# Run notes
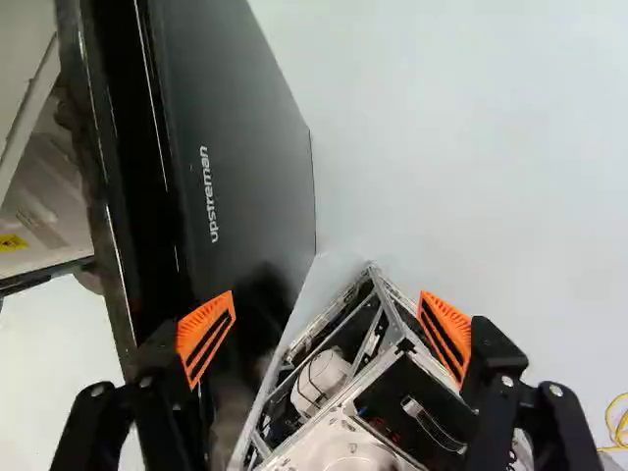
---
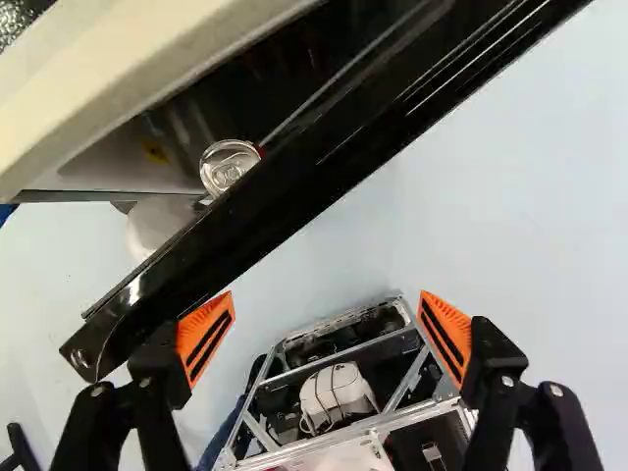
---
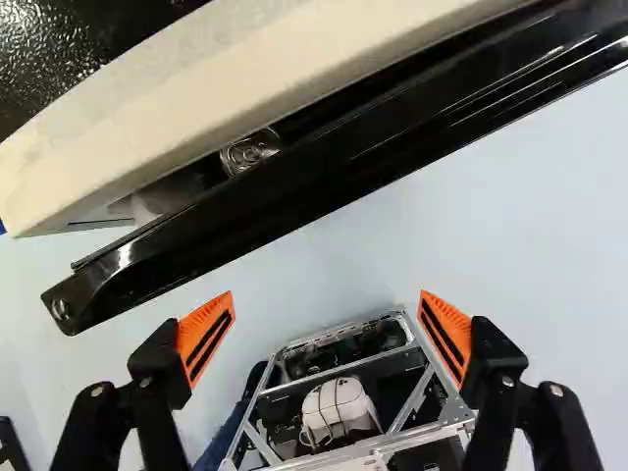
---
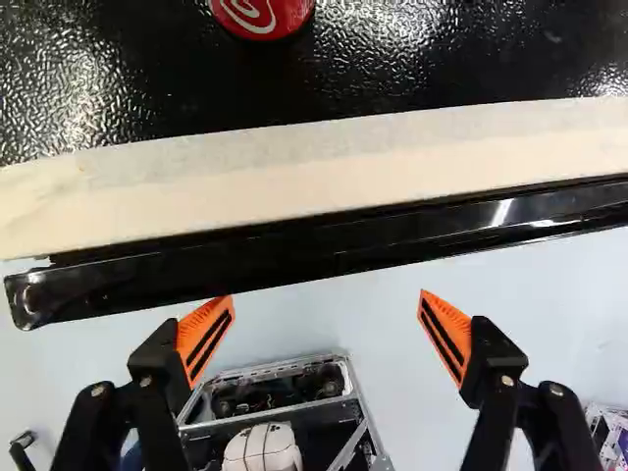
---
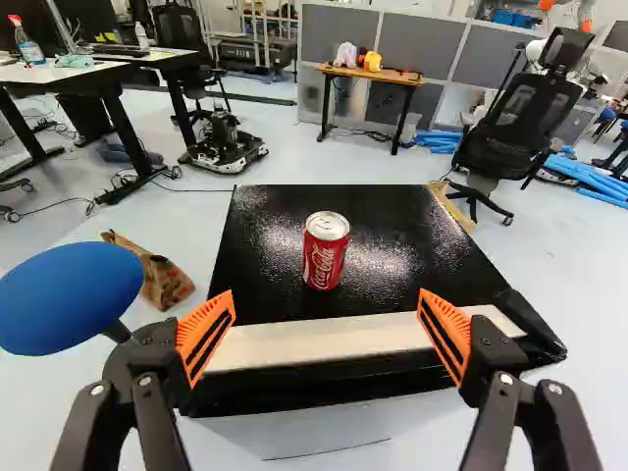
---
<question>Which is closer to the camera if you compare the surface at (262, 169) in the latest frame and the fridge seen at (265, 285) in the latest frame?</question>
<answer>Of the surface at (262, 169) in the latest frame and the fridge seen at (265, 285) in the latest frame, the lower depth value goes to the fridge seen at (265, 285) in the latest frame.</answer>
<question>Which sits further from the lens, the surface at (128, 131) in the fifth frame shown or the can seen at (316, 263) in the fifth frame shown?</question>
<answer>Of the can seen at (316, 263) in the fifth frame shown and the surface at (128, 131) in the fifth frame shown, the one farther from the camera is the surface at (128, 131) in the fifth frame shown.</answer>
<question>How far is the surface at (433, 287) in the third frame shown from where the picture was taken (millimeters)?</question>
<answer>The surface at (433, 287) in the third frame shown lies at roughly 923 millimeters from the camera.</answer>
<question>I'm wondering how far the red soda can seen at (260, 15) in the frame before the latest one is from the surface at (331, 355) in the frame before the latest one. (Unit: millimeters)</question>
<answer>The Euclidean distance from the surface at (331, 355) in the frame before the latest one to the red soda can seen at (260, 15) in the frame before the latest one measures 985 millimeters.</answer>
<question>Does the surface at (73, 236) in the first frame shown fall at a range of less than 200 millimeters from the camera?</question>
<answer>No</answer>
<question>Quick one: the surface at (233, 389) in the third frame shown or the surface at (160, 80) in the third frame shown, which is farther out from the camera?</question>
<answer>Of the pair the surface at (160, 80) in the third frame shown and the surface at (233, 389) in the third frame shown, the one farther out is the surface at (233, 389) in the third frame shown.</answer>
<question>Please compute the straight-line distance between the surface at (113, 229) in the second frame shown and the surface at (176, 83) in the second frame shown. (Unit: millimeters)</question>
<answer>Taking depth into account, the surface at (113, 229) in the second frame shown and the surface at (176, 83) in the second frame shown are 1140 millimeters apart.</answer>
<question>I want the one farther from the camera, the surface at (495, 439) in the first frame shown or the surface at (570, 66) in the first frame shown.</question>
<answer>Of the surface at (495, 439) in the first frame shown and the surface at (570, 66) in the first frame shown, the more remote from the camera is the surface at (570, 66) in the first frame shown.</answer>
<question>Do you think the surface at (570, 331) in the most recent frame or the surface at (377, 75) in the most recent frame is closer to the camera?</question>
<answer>Looking at the surface at (570, 331) in the most recent frame and the surface at (377, 75) in the most recent frame, the camera sits closer to the surface at (570, 331) in the most recent frame.</answer>
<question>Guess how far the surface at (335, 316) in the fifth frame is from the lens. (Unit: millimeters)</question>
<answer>The surface at (335, 316) in the fifth frame sits 314 millimeters from the camera.</answer>
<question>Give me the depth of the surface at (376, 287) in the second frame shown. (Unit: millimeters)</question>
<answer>The surface at (376, 287) in the second frame shown sits 937 millimeters from the camera.</answer>
